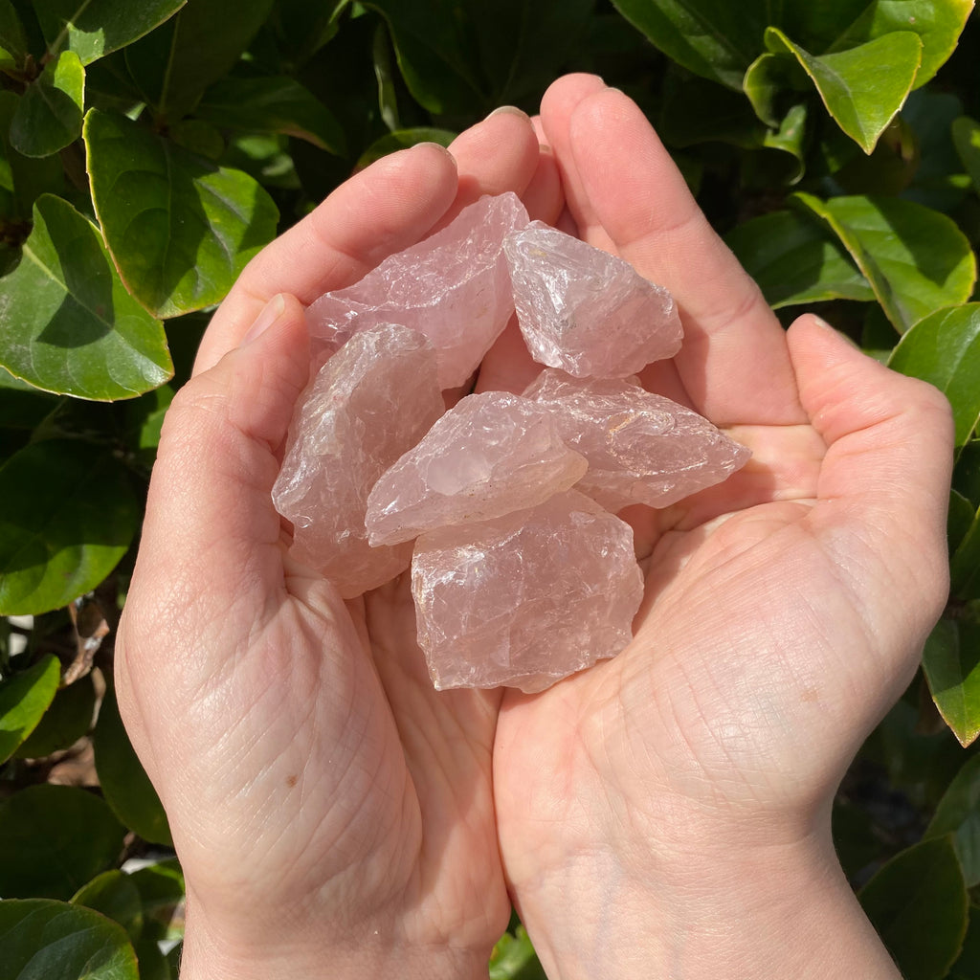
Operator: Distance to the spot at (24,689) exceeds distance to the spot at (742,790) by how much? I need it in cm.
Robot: The spot at (24,689) is farther by 4.6 centimetres.
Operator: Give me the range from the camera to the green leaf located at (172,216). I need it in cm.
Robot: Maybe 29.6 centimetres.
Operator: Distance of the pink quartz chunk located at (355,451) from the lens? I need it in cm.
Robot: It's about 29.3 centimetres away.
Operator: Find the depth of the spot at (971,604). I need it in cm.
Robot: Somewhere near 29.5 centimetres.
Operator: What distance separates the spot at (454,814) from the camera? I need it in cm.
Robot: The camera is 28.9 centimetres from the spot at (454,814).
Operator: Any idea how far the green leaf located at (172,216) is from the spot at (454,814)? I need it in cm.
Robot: Roughly 12.7 centimetres in a straight line.
